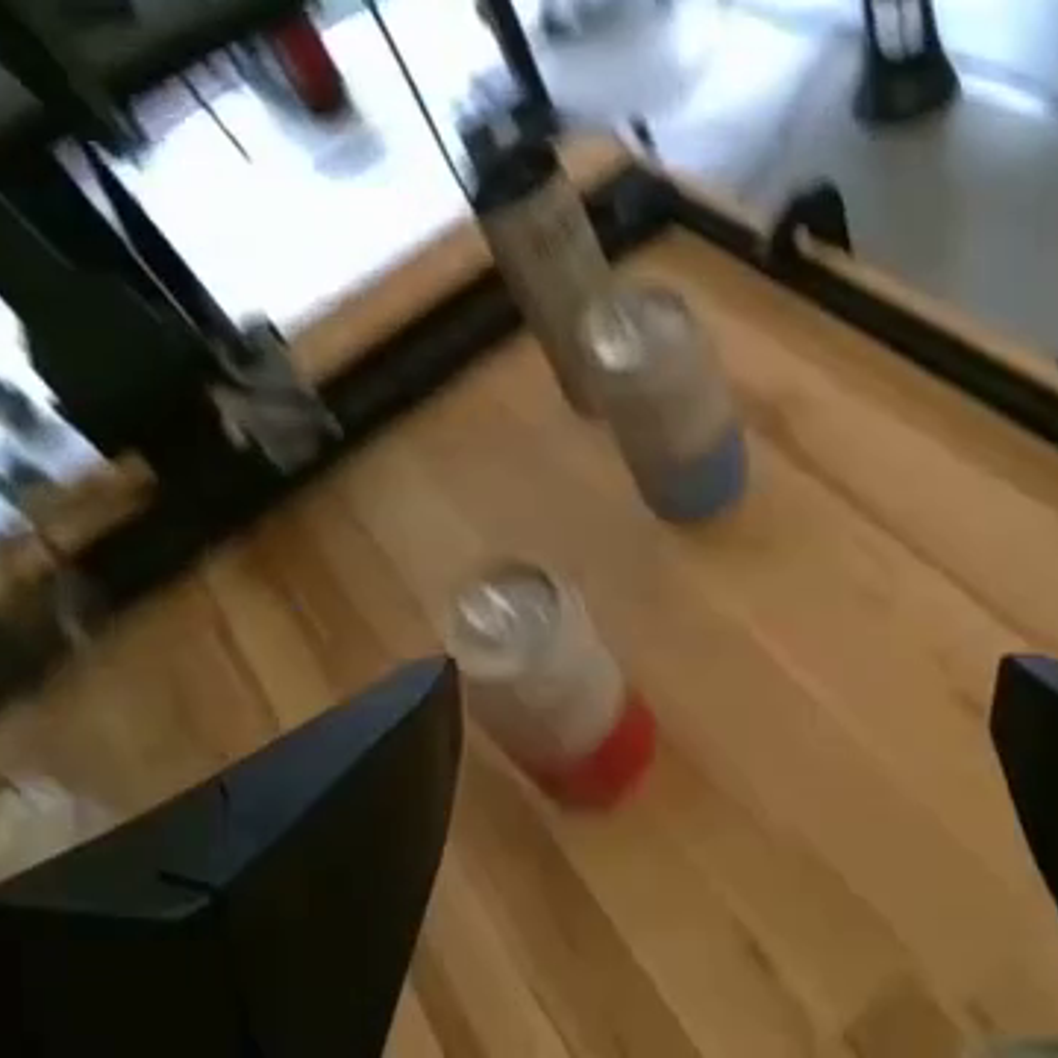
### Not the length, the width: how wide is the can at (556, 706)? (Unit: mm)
58 millimetres

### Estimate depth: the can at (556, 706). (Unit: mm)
372 millimetres

